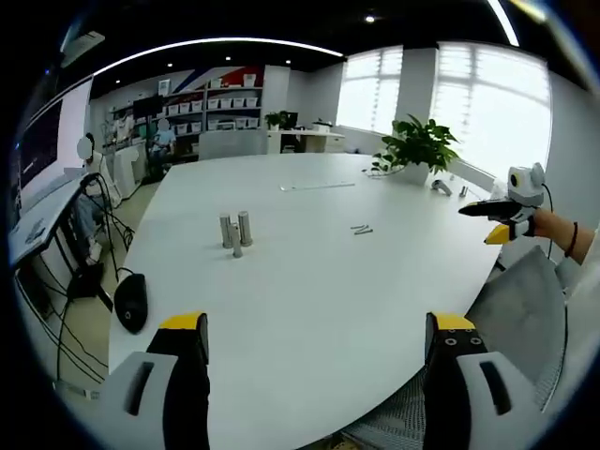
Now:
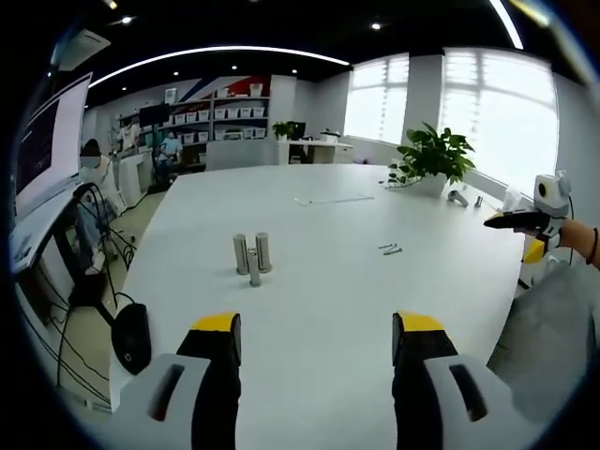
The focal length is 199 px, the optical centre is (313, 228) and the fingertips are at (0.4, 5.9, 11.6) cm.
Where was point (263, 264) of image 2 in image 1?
[245, 239]
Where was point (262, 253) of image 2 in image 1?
[244, 229]
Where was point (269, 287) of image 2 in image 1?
[250, 259]
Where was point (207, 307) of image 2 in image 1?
[196, 277]
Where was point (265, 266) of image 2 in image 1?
[247, 240]
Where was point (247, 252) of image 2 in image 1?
[230, 227]
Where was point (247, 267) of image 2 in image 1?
[230, 242]
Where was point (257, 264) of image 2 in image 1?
[239, 239]
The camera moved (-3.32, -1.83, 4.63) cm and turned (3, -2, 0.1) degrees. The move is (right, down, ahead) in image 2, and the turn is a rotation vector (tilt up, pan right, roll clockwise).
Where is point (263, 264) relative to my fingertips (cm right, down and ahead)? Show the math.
Same point in image 1: (245, 239)
Lens distortion: small
Without the rotation = (245, 239) rotated by (-3, 2, -0.1) degrees = (252, 249)
Parallax in y = 249 - 264 = -15 px
Pixels from centre = 249 - 228 = 21 px
Depth = (focal length * move down - pixels from centre * move ahead) / parallax = (199 * (-1.83) - 21 * 4.63) / (-15) = (-364.17 - 97.23) / (-15) = -461.4 / (-15) = 30.8 cm
Right of the camera ~ -7.9 cm
Down from the camera ~ 5.7 cm
Offset = (right, down, depth) - fingertips = (-7.9, 5.7, 30.8) - (0.4, 5.9, 11.6) = (-8.3, -0.2, 19.2) cm
Between the fingers? no
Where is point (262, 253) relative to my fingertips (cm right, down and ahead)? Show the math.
Same point in image 1: (244, 229)
Lens distortion: small
Without the rotation = (244, 229) rotated by (-3, 2, -0.1) degrees = (252, 239)
Parallax in y = 239 - 253 = -14 px
Pixels from centre = 239 - 228 = 11 px
Depth = (focal length * move down - pixels from centre * move ahead) / parallax = (199 * (-1.83) - 11 * 4.63) / (-14) = (-364.17 - 50.93) / (-14) = -415.1 / (-14) = 29.7 cm
Right of the camera ~ -7.9 cm
Down from the camera ~ 3.8 cm
Offset = (right, down, depth) - fingertips = (-7.9, 3.8, 29.7) - (0.4, 5.9, 11.6) = (-8.3, -2.1, 18.1) cm
Between the fingers? no
